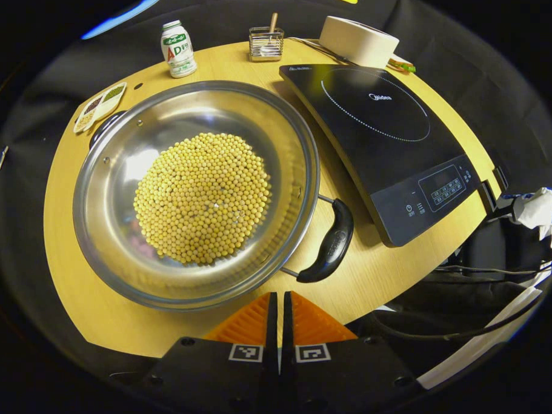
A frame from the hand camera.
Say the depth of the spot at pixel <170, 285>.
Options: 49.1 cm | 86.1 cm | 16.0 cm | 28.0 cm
16.0 cm

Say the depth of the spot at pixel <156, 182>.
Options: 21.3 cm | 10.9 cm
21.3 cm

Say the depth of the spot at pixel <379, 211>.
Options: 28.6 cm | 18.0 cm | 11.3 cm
18.0 cm

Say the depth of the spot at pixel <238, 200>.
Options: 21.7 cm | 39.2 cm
21.7 cm

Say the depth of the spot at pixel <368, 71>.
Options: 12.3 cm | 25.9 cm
25.9 cm

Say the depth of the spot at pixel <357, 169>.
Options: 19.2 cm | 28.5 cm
19.2 cm

